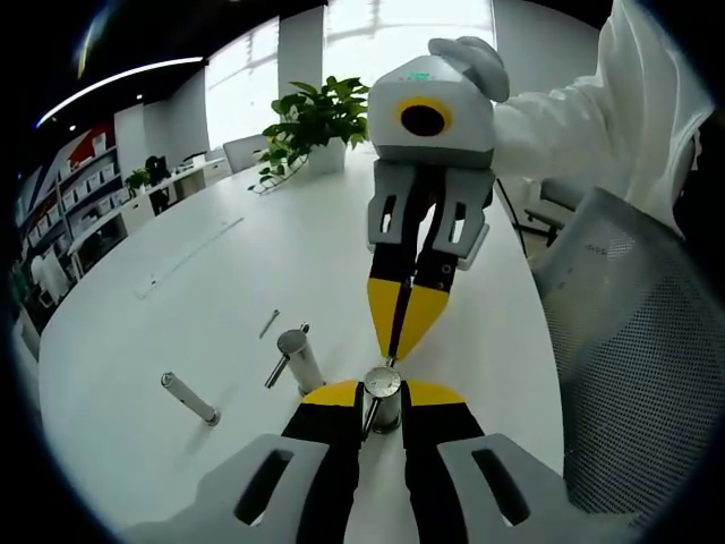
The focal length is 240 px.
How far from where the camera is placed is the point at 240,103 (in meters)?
2.36

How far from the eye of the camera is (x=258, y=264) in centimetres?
32.0

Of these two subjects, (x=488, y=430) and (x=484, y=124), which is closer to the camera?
(x=484, y=124)

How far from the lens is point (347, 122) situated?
0.66 m

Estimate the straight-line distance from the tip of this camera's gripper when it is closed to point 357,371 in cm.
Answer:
8.1

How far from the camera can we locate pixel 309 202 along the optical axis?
52.5 centimetres

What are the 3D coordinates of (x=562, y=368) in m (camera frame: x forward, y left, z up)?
(0.193, -0.204, -0.102)

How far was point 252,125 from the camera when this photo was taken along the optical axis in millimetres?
2536

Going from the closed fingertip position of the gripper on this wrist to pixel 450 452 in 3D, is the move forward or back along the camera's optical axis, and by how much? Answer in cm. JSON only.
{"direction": "back", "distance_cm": 6.4}

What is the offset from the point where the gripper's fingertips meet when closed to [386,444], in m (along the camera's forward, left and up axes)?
(0.024, -0.003, -0.060)

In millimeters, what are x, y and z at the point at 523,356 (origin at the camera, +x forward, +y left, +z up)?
(191, -141, -77)

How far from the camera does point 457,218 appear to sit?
143 mm

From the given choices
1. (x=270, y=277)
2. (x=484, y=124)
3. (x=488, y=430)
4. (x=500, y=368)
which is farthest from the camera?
(x=270, y=277)

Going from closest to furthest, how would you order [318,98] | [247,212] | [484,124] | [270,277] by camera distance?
[484,124], [270,277], [247,212], [318,98]

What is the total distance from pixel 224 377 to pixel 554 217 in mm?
1754

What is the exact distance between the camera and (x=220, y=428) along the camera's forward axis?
0.441 feet

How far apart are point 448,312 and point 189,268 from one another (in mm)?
408

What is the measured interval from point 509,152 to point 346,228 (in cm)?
29.3

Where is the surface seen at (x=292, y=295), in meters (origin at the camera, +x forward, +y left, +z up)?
(0.269, 0.100, -0.022)

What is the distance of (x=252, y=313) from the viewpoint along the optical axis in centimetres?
24.3

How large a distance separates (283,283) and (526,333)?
11.33 inches

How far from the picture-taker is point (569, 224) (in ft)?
0.80

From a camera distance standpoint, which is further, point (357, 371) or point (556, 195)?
point (556, 195)

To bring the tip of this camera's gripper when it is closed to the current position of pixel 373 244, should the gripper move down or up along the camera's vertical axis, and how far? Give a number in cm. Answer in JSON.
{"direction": "up", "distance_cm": 7.9}

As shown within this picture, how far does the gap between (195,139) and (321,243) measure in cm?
479.6

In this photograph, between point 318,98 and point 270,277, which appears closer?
point 270,277

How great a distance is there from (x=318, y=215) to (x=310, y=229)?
61mm
